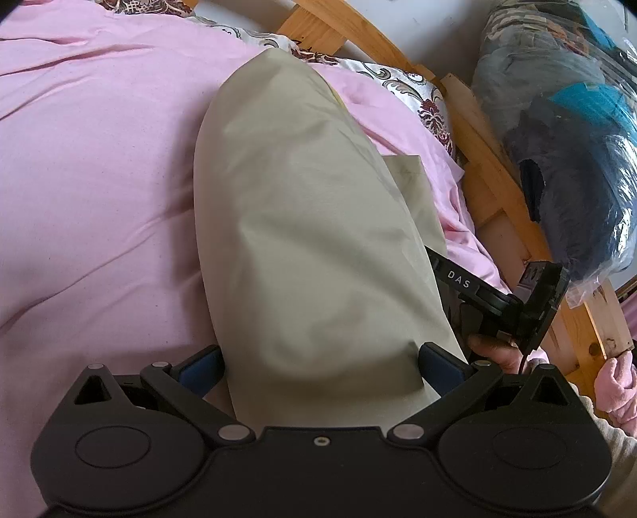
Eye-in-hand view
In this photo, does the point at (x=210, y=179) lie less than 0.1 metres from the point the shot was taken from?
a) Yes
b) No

b

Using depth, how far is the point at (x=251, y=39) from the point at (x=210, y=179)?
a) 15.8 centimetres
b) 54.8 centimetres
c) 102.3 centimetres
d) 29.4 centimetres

d

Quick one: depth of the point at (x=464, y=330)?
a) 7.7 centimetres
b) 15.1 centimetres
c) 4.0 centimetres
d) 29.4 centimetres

d

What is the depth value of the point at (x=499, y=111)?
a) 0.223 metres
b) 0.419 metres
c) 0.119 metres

b

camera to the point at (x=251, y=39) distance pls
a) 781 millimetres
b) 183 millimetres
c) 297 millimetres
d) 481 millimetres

c

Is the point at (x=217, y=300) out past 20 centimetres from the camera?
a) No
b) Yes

a

